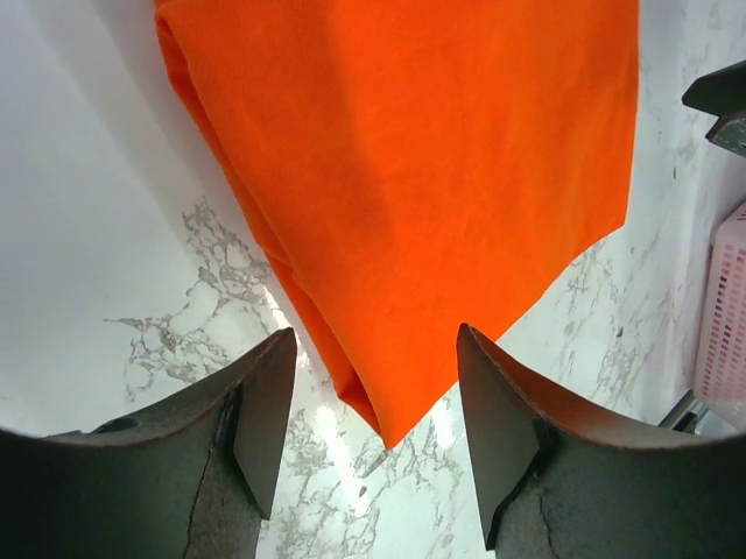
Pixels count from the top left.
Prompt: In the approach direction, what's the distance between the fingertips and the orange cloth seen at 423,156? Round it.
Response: The orange cloth seen at 423,156 is 8 cm ahead.

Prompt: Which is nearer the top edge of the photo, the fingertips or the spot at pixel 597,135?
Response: The spot at pixel 597,135 is closer to the top edge than the fingertips.

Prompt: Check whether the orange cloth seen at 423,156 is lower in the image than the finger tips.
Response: No.

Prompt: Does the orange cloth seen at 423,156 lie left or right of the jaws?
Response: Pretty sure it's right.

